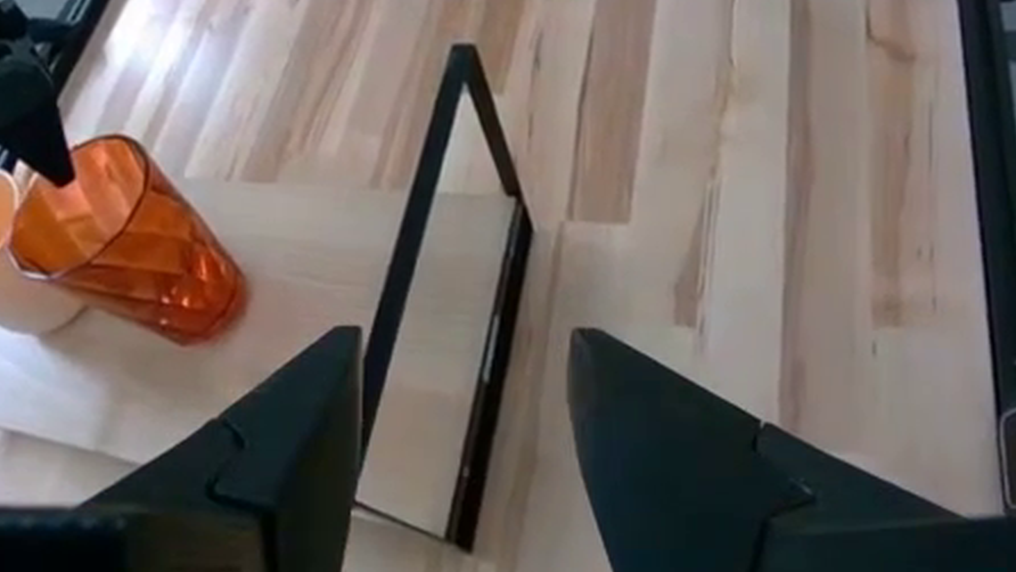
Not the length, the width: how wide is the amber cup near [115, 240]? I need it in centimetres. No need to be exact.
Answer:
~7 cm
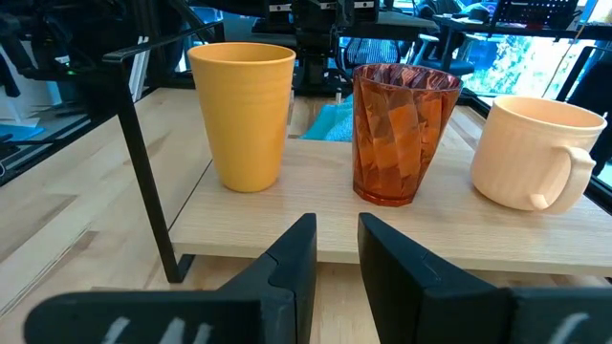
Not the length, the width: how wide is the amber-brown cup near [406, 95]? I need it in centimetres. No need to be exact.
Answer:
~7 cm
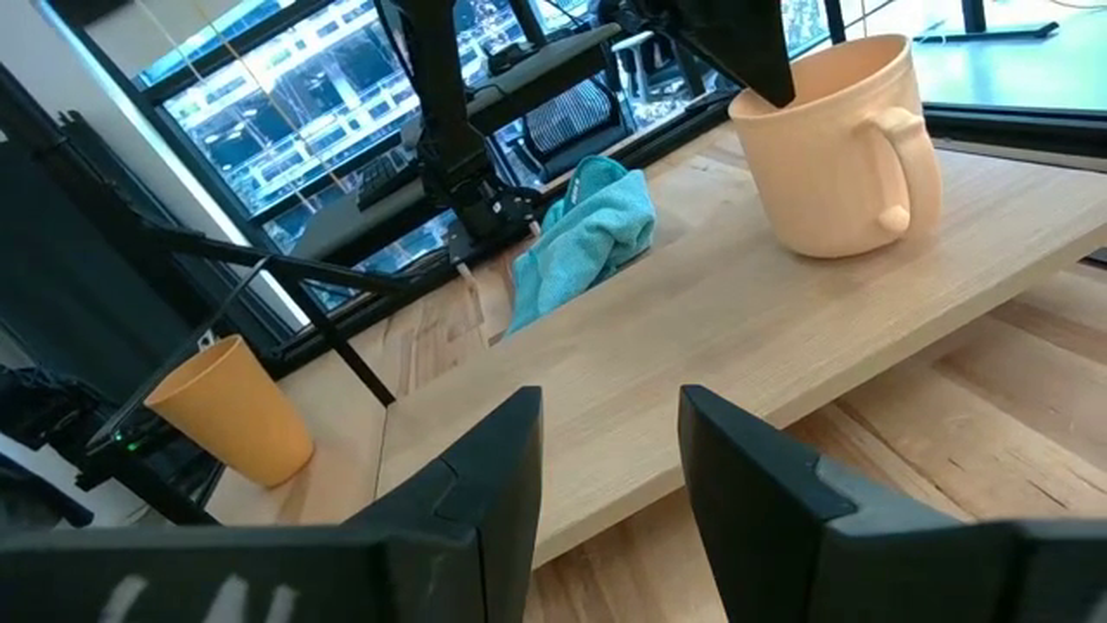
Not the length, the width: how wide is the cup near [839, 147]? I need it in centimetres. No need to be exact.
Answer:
~8 cm
